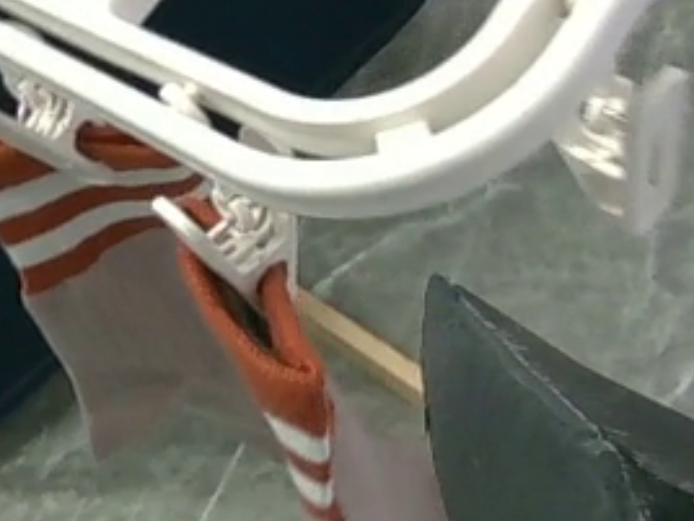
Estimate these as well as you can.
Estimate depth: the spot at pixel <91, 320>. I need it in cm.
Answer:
32.2
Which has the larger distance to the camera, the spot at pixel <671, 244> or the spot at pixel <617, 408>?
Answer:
spot at pixel <671, 244>
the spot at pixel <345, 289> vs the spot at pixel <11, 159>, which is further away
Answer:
spot at pixel <345, 289>
